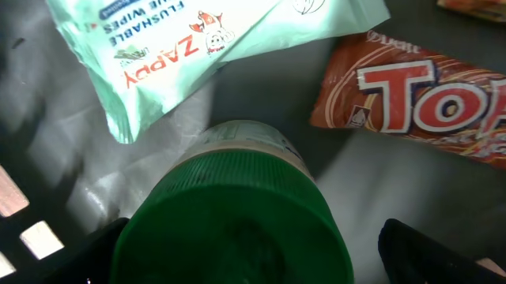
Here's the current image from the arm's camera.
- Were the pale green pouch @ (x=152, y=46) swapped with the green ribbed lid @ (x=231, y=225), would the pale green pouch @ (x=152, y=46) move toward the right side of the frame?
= yes
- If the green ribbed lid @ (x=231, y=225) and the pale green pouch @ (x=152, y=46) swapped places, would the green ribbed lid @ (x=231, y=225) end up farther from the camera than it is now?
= yes
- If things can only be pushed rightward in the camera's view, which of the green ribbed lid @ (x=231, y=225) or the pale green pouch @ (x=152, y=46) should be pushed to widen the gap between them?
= the green ribbed lid
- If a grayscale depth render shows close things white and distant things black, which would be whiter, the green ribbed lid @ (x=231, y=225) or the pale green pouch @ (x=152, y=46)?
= the green ribbed lid
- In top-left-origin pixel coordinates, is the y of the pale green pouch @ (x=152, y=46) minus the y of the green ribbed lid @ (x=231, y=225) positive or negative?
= negative
